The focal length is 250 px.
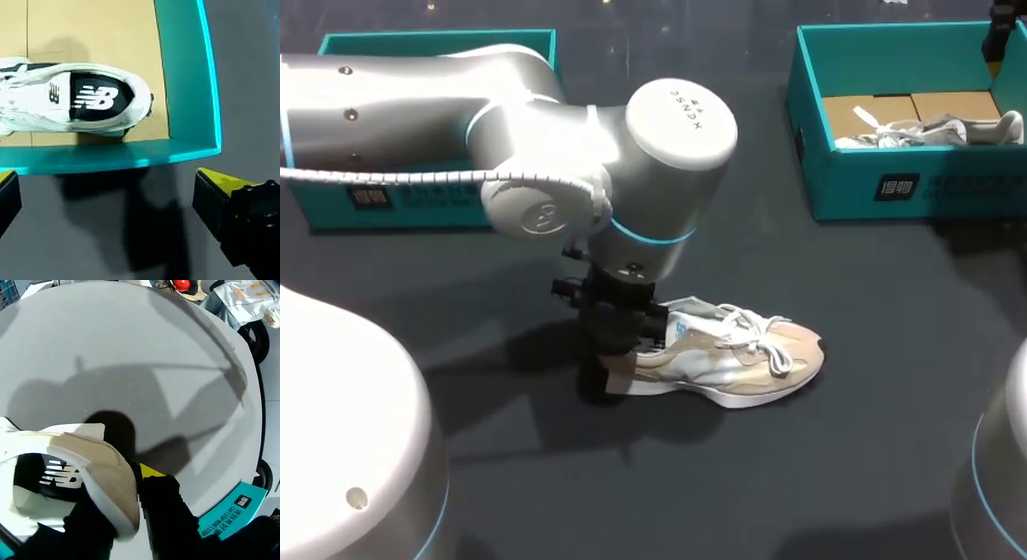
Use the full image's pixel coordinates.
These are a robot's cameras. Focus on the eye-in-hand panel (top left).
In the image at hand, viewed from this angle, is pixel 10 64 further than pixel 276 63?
No

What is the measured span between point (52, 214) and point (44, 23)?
0.298 m

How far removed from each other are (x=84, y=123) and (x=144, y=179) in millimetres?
167

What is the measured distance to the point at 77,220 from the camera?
0.368 metres

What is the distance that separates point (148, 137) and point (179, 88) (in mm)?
91

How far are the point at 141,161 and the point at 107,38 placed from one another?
0.212m

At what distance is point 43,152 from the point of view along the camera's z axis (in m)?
0.287

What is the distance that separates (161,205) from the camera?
0.402 m

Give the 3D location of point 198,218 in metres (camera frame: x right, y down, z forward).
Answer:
(0.107, 0.144, 0.423)

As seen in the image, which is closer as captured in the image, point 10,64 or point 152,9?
point 10,64

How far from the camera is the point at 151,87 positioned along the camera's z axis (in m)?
0.372

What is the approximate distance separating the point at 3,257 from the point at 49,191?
0.159 metres

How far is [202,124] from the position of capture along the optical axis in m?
0.282

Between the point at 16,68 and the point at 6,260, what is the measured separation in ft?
1.066

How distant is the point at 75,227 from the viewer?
369 mm

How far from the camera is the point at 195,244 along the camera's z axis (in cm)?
42.9

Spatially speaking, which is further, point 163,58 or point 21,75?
point 163,58

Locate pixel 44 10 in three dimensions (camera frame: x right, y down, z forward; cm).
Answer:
(-14.4, -19.4, 31.6)

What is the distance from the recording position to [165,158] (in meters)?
0.242

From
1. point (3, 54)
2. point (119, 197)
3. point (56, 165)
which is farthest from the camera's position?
point (119, 197)

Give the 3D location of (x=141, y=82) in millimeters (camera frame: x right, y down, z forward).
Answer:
(2, -57, 243)

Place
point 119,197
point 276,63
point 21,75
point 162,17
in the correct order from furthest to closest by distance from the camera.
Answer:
1. point 276,63
2. point 119,197
3. point 162,17
4. point 21,75

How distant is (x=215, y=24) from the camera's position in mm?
403
